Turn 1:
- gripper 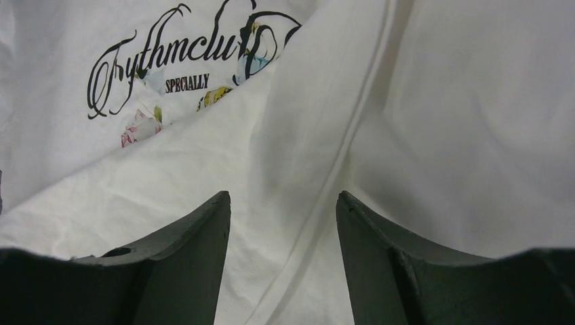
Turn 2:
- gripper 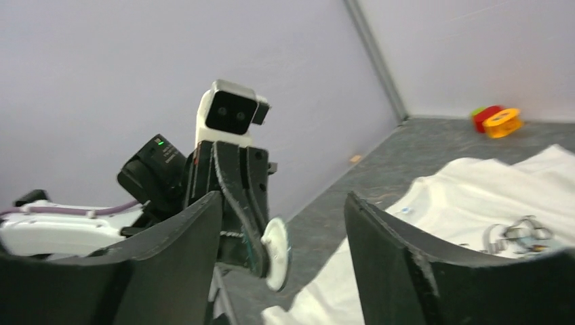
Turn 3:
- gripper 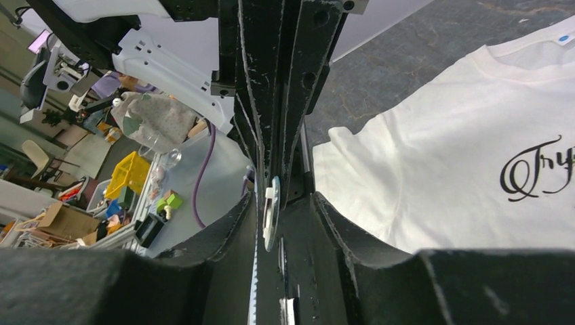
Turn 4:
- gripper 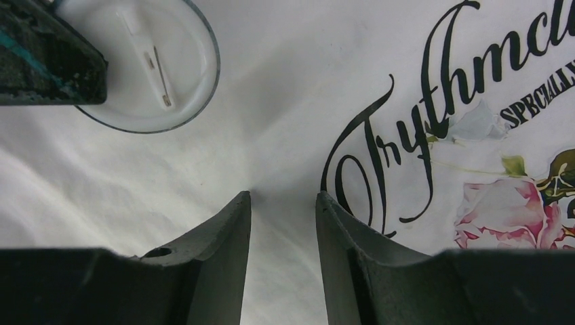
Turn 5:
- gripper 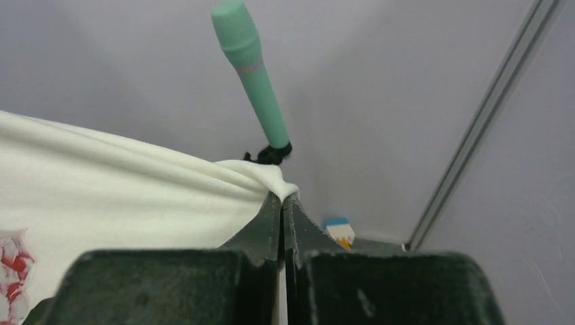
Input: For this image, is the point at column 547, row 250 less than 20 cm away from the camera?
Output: No
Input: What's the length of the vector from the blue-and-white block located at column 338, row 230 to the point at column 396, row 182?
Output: 17.9 cm
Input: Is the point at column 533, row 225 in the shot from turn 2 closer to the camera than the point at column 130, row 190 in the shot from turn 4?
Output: No
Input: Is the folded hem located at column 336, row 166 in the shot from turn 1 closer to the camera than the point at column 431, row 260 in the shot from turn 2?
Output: No
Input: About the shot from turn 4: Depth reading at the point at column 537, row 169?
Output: 14.1 cm
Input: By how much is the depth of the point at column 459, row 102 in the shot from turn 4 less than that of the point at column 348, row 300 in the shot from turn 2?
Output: 33.4 cm
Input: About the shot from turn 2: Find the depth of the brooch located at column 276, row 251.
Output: 17.5 cm
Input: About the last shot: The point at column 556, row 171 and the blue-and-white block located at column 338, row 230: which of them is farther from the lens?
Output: The blue-and-white block located at column 338, row 230
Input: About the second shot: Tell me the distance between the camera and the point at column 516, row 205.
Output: 44.3 cm
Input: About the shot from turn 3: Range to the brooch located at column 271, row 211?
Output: 16.8 cm
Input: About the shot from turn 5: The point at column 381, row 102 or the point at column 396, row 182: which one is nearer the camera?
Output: The point at column 381, row 102
